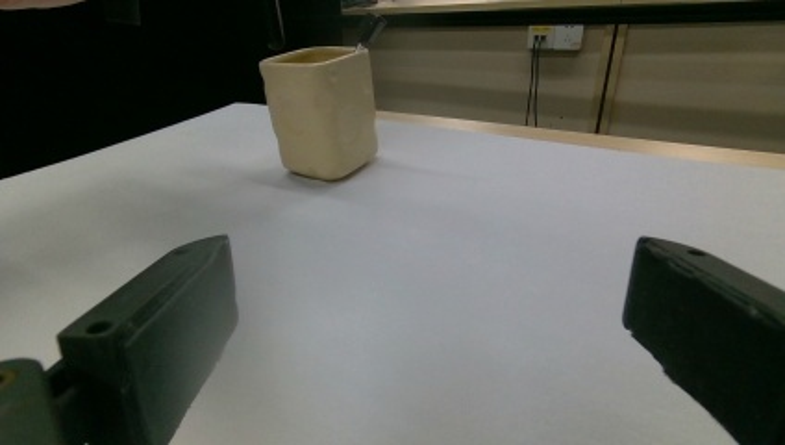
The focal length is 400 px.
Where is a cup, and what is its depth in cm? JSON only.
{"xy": [319, 112], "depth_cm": 34.2}
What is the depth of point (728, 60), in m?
1.15
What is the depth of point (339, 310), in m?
0.23
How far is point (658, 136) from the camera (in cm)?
133.1
